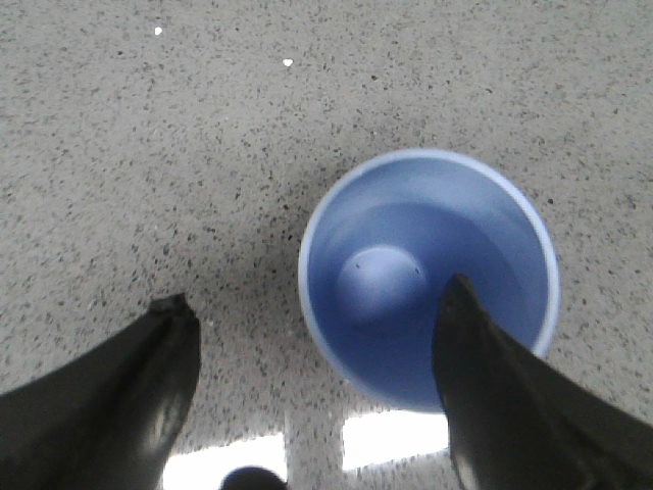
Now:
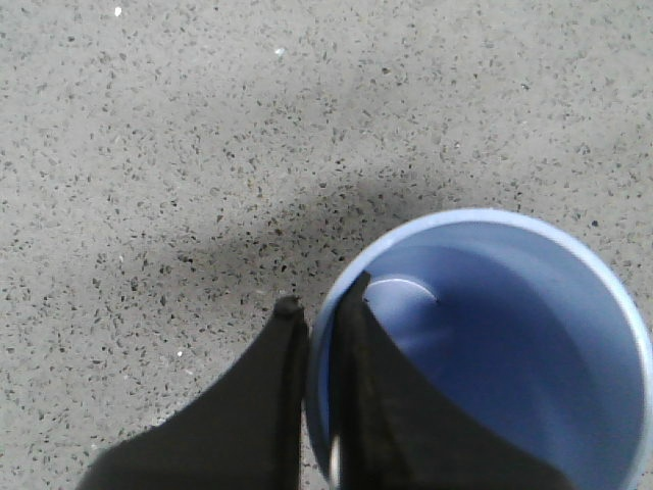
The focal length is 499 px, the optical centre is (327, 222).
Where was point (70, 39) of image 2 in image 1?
[119, 53]
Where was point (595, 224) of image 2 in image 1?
[550, 201]
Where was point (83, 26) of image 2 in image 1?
[130, 42]
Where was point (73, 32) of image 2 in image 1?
[122, 47]
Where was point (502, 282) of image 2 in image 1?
[460, 223]
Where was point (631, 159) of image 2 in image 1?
[579, 149]
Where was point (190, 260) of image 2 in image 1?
[212, 229]
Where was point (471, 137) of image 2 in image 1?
[446, 130]
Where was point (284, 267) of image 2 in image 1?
[290, 235]
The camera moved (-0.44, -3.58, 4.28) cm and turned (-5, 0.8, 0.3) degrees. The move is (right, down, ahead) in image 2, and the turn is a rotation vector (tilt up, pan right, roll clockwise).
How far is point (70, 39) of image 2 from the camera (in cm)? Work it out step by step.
Same point in image 1: (119, 53)
Lens distortion: small
Without the rotation = (119, 53) rotated by (5, -0.8, -0.3) degrees = (102, 3)
Shift in y = 3 - 39 = -36 px
Pixels from centre = 3 - 222 = -219 px
Depth = (focal length * move down - pixels from centre * move ahead) / shift = (499 * (-3.58) - (-219) * 4.28) / (-36) = (-1786.42 - (-937.32)) / (-36) = -849.1 / (-36) = 23.6 cm
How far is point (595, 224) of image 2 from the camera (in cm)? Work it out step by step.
Same point in image 1: (550, 201)
Lens distortion: small
Without the rotation = (550, 201) rotated by (5, -0.8, -0.3) degrees = (543, 156)
Shift in y = 156 - 224 = -68 px
Pixels from centre = 156 - 222 = -66 px
Depth = (focal length * move down - pixels from centre * move ahead) / shift = (499 * (-3.58) - (-66) * 4.28) / (-68) = (-1786.42 - (-282.48)) / (-68) = -1503.94 / (-68) = 22.1 cm
